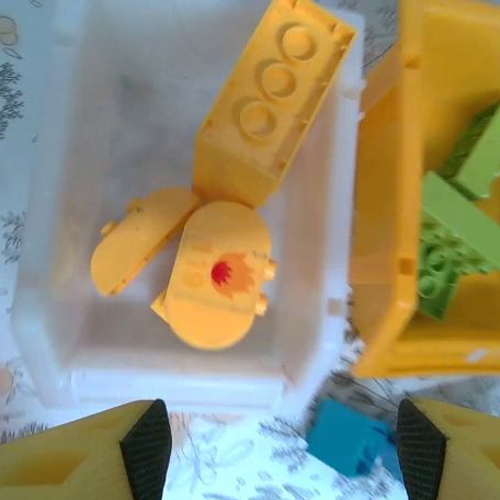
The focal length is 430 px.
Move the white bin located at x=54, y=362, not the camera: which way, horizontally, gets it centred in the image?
Right.
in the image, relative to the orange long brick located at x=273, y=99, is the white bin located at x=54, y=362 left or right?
Left.
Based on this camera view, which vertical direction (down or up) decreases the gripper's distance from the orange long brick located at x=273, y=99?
Up.
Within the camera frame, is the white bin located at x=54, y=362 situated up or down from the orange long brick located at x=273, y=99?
Down.
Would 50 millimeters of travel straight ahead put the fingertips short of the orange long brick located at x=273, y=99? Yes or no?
Yes.
